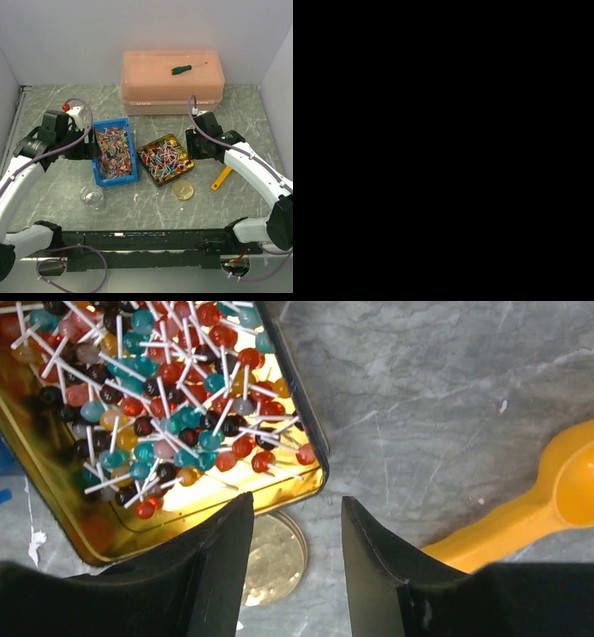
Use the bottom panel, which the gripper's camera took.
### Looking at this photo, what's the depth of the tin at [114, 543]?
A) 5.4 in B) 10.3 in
B)

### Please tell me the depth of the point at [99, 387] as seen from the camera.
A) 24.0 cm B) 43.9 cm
A)

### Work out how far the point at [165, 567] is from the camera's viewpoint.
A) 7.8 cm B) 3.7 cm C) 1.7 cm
A)

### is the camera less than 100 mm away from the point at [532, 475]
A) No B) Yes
A)

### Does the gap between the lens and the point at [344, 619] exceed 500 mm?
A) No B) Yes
A)

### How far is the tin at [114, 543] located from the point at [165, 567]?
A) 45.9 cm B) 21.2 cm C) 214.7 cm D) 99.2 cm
B)

